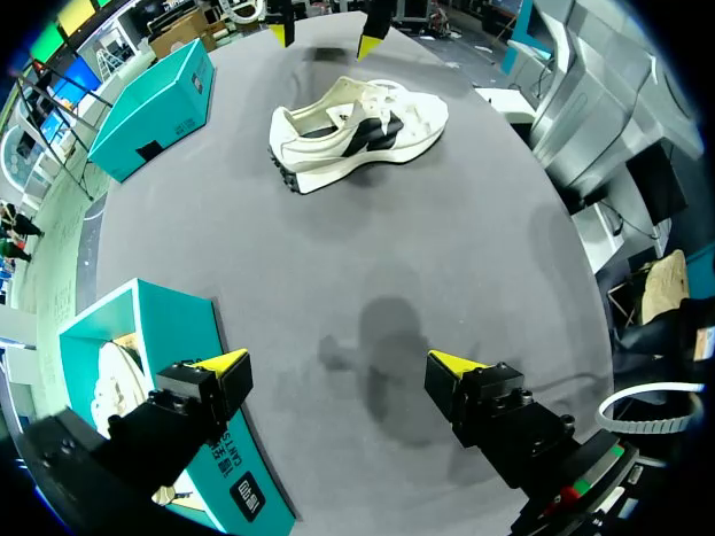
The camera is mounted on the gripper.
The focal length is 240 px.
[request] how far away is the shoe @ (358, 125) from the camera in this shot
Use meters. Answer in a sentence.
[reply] The shoe @ (358, 125) has a depth from the camera of 0.263 meters.
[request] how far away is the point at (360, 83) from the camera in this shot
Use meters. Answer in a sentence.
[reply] The point at (360, 83) has a depth from the camera of 0.257 meters.
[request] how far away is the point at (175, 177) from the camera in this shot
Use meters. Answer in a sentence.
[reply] The point at (175, 177) has a depth from the camera of 0.357 meters.
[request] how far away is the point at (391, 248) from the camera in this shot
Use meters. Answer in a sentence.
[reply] The point at (391, 248) has a depth from the camera of 0.309 meters.
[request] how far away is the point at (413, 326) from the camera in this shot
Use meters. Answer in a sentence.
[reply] The point at (413, 326) has a depth from the camera of 0.283 meters.
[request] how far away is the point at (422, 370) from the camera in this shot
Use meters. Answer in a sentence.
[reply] The point at (422, 370) has a depth from the camera of 0.269 meters.
